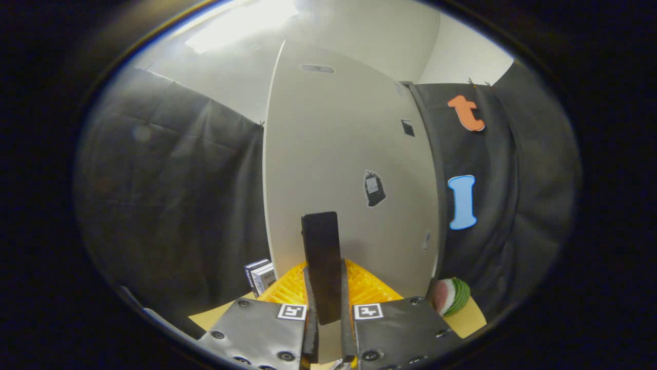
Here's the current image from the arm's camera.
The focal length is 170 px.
the watermelon slice seen at (450, 296) vs the point at (247, 205) closest = watermelon slice seen at (450, 296)
the point at (223, 142) vs the point at (438, 296) nearer camera = point at (438, 296)
straight-line distance the watermelon slice seen at (450, 296) to the point at (215, 275) (centimeters) = 107.1
depth at the point at (215, 222) (centimeters) = 66.8
Euclidean distance the point at (215, 222) to the point at (247, 205) (centimeters) = 23.6
the point at (215, 176) depth value (centimeters) = 69.0
the point at (203, 129) depth (centimeters) = 57.9
